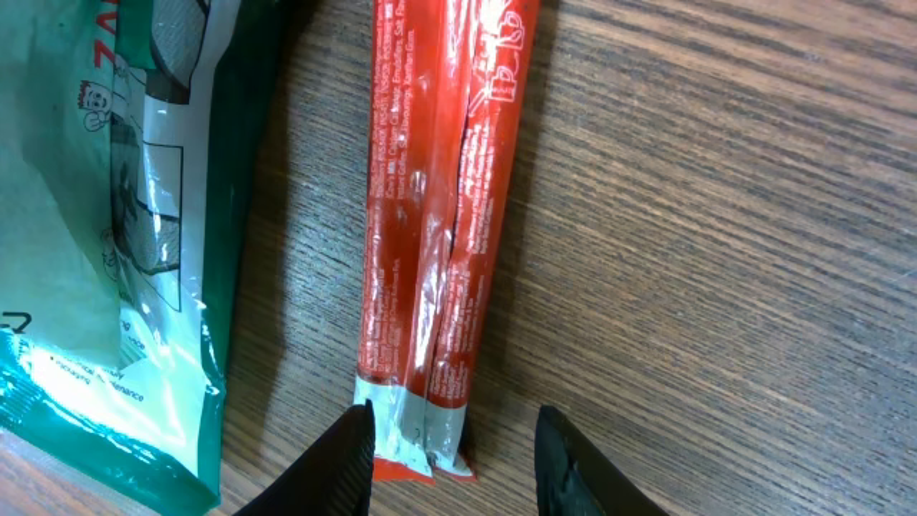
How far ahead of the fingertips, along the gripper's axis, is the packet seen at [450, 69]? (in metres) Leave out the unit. 0.014
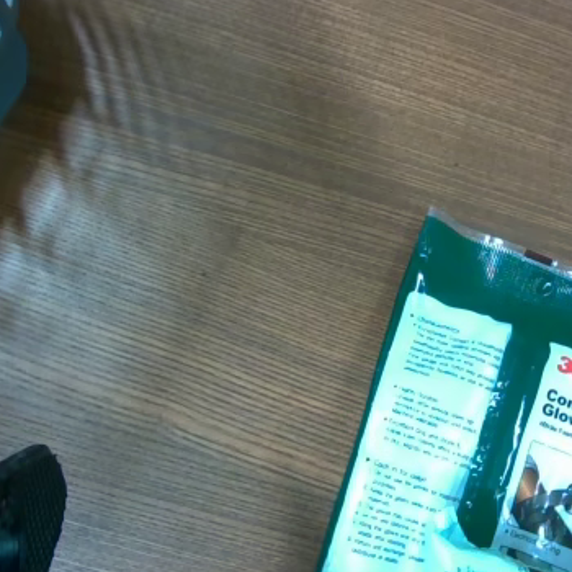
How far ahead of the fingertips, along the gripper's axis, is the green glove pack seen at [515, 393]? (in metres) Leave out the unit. 0.124
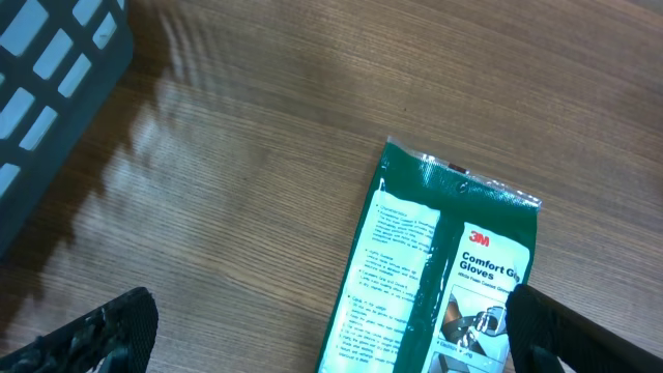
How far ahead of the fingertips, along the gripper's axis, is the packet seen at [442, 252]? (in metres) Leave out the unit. 0.126
